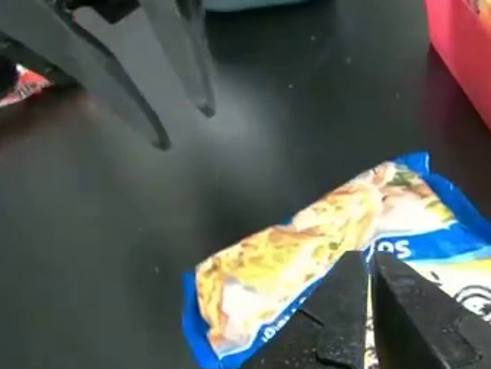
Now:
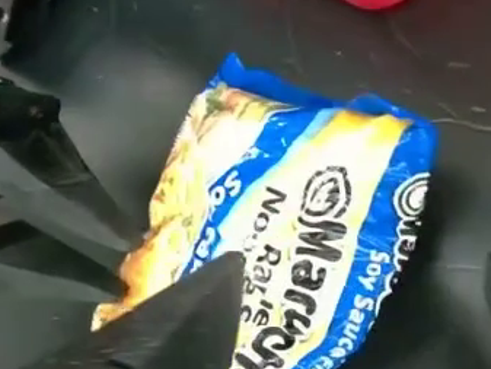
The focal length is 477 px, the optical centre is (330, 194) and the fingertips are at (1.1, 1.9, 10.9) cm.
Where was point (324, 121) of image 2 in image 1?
[490, 254]
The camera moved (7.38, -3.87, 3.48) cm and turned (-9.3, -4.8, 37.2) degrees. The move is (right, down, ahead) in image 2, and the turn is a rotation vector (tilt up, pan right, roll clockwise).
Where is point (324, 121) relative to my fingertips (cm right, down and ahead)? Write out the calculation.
In image 1: (490, 254)
Lens distortion: small
With the camera's turn undone = (490, 254) rotated by (9.3, 4.8, -37.2) degrees = (514, 56)
Disparity in x = 514 - 324 = 190 px
Pixels from centre = 514 - 330 = 184 px
Depth = (focal length · move right - pixels from centre · move ahead) / disparity = (477 · 7.38 - 184 · 3.48) / 190 = (3520.26 - 640.32) / 190 = 2879.94 / 190 = 15.2 cm
Right of the camera = (x - centre x) · depth / focal length = (324 - 330) · 15.2 / 477 = -0.2 cm
Down from the camera = (y - centre y) · depth / focal length = (121 - 194) · 15.2 / 477 = -2.3 cm
Offset = (right, down, depth) - fingertips = (-0.2, -2.3, 15.2) - (1.1, 1.9, 10.9) = (-1.3, -4.2, 4.3) cm
If I closed now, would that point be between the fingertips? no
